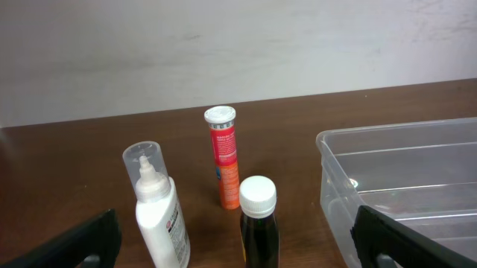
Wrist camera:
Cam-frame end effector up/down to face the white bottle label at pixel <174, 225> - Down.
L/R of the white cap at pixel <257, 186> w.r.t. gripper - Right.
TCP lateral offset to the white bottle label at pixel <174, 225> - Left 57 mm.
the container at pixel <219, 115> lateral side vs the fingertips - Left.
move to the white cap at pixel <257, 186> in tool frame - Right 15 mm; down 50 mm; forward 85 mm.
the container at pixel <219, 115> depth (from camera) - 260 mm.
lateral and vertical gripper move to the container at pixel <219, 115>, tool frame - Left 21 mm; down 24 mm.
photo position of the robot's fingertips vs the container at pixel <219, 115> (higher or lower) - Lower.
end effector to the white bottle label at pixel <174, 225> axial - 87 mm.
